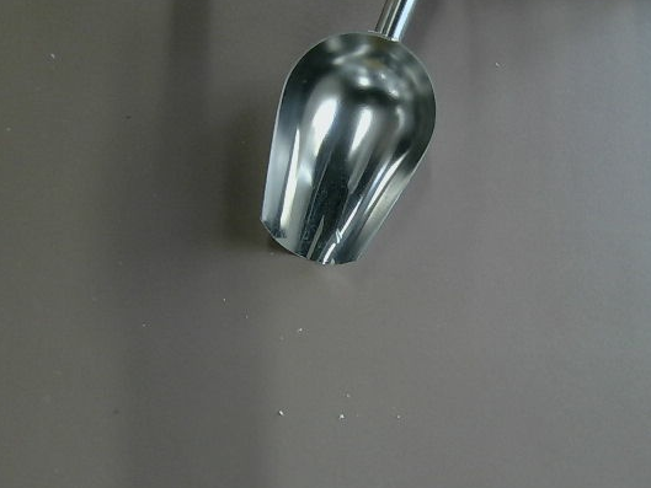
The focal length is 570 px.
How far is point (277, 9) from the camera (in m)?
0.392
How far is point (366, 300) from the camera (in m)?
0.382
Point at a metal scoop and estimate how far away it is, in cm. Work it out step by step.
Pixel: (348, 148)
Edges: (283, 88), (435, 113)
Size in the image = sqrt((435 - 283)**2 + (113 - 88)**2) = 154 px
Real size ~ 9.5 cm
Depth = focal length * real size / size in the image = 570 * 9.5 / 154 = 35.2 cm
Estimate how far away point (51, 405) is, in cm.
36.6
